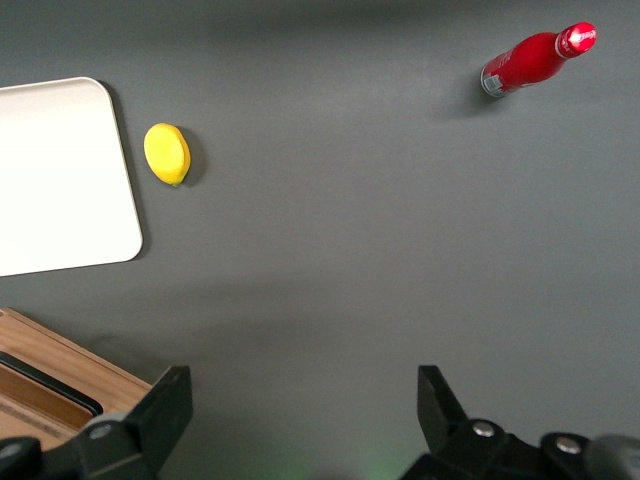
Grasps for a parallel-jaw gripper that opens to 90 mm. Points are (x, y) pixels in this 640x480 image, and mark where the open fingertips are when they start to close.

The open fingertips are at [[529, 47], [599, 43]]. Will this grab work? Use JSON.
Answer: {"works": true}

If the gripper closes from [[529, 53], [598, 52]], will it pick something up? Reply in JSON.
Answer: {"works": true}

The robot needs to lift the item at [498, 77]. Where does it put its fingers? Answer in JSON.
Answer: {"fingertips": [[568, 78], [576, 12]]}

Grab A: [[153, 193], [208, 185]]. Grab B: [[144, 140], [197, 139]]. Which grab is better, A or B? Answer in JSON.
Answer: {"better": "B", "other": "slips"}

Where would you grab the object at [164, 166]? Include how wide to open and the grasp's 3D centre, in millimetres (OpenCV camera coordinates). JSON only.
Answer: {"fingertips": [[143, 145], [198, 167]], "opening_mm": 85, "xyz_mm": [-224, -122, 560]}

